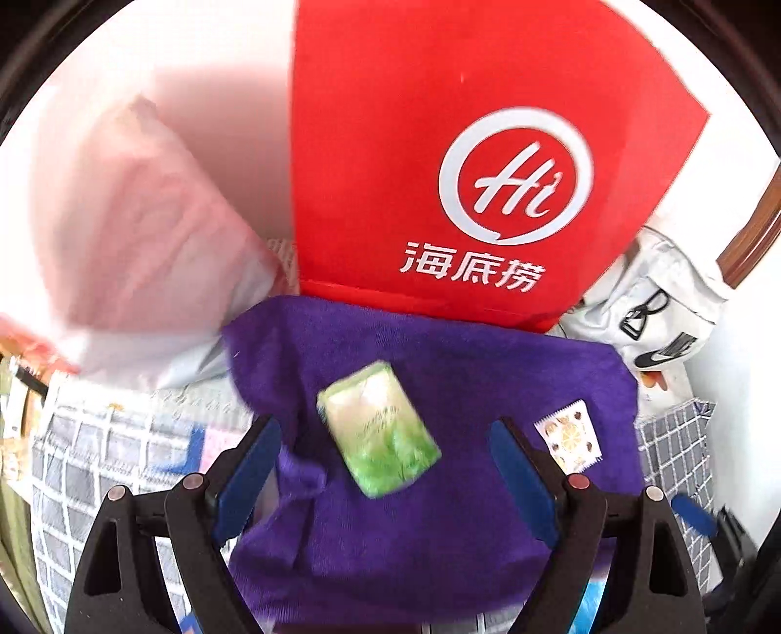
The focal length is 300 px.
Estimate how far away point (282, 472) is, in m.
0.15
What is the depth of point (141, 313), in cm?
10.6
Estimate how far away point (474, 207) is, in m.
0.14
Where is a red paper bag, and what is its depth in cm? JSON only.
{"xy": [481, 152], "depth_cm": 11.2}
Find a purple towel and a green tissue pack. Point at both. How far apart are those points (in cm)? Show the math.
Purple towel: pixel (443, 549), depth ≈ 16.8 cm
Green tissue pack: pixel (386, 445), depth ≈ 17.6 cm
Gap across the image ≈ 8.9 cm
Depth gap = 17.6 − 16.8 = 0.8 cm
Straight-line distance = √(gap across the image² + depth gap²) = √(8.9² + 0.8²) = 8.9 cm
